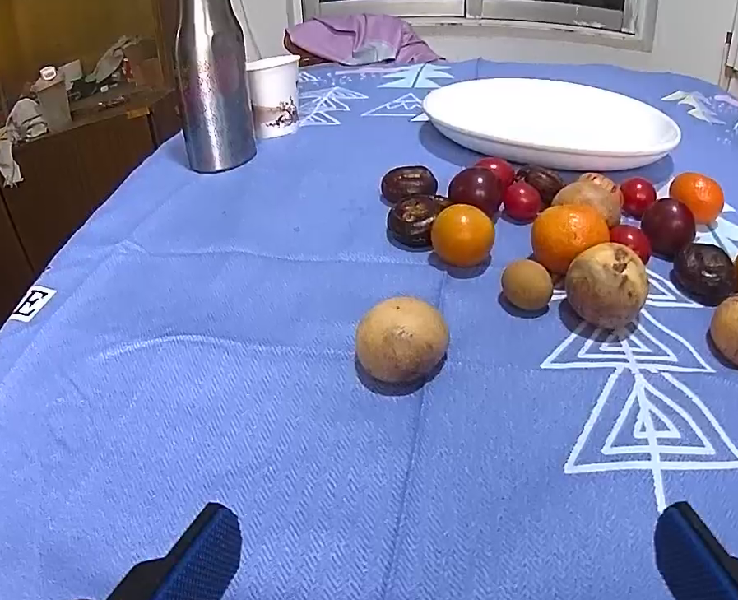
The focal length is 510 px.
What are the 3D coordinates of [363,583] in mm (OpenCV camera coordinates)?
(-5, 96, 154)

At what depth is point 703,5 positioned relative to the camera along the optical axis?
46.91 inches

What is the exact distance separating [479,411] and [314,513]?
0.083 meters

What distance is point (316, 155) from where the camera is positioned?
18.74 inches

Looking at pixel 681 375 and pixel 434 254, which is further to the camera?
pixel 434 254

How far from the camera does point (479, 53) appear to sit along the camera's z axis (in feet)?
4.820

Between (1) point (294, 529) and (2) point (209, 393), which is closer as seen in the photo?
(1) point (294, 529)

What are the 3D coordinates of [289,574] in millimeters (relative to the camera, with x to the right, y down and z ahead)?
(-31, 95, 159)

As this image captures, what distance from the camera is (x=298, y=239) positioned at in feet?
1.136

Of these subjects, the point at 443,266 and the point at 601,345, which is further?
the point at 443,266

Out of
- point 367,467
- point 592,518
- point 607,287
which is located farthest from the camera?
point 607,287

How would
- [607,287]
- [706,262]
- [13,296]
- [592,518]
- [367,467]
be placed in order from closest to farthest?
[592,518] → [367,467] → [607,287] → [706,262] → [13,296]

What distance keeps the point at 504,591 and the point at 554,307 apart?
0.166m

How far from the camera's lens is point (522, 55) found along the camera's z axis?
144.6 centimetres

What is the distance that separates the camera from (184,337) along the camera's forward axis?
0.885 feet

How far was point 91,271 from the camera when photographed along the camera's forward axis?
0.338 m

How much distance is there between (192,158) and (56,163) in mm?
994

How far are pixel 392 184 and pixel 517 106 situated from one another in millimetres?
266

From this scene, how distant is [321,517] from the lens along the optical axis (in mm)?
178

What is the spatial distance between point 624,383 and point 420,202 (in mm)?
178

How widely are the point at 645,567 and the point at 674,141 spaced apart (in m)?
0.382

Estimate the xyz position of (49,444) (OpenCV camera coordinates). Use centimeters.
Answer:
(-16.8, 6.6, 21.6)

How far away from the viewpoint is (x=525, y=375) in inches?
8.87
